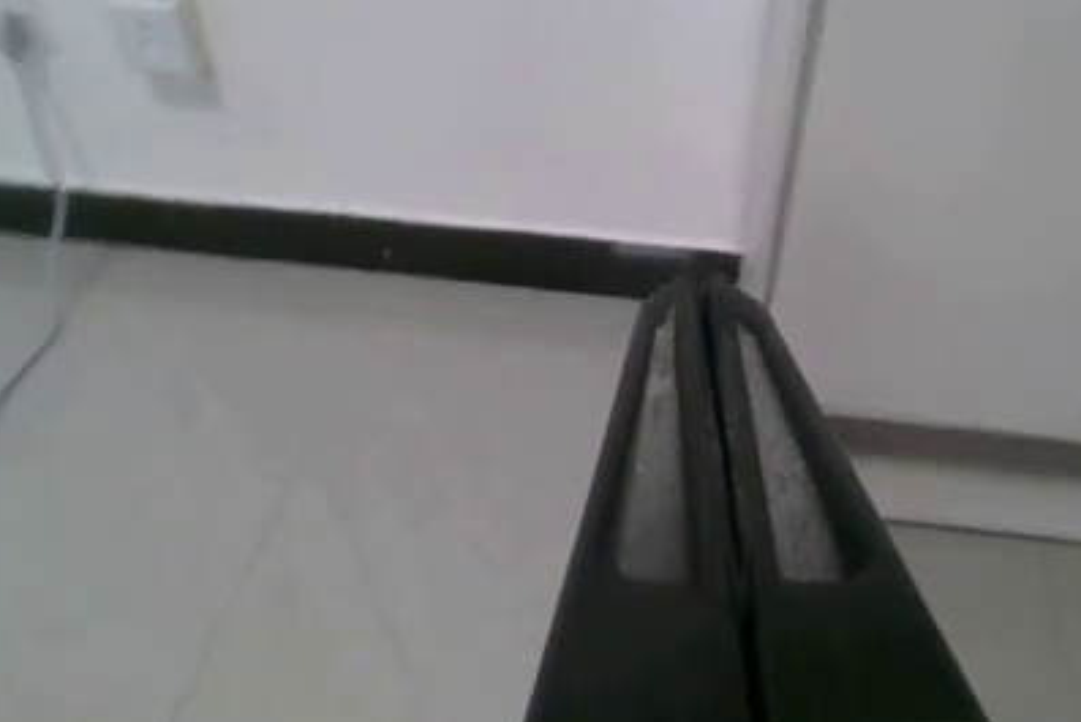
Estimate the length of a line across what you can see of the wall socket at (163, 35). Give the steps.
Real size: about 6.9 cm
Opposite edges: (119, 38), (203, 33)
Size in pixels = sqrt((203 - 119)^2 + (38 - 33)^2) = 84 px
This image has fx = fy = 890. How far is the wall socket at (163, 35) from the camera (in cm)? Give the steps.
Depth = focal length * real size / size in pixels = 890 * 6.9 / 84 = 73.1 cm
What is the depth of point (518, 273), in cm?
85.7
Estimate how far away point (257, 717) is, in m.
0.59
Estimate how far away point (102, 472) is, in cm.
71.8
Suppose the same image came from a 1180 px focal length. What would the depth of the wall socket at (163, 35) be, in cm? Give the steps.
Depth = focal length * real size / size in pixels = 1180 * 6.9 / 84 = 96.9 cm
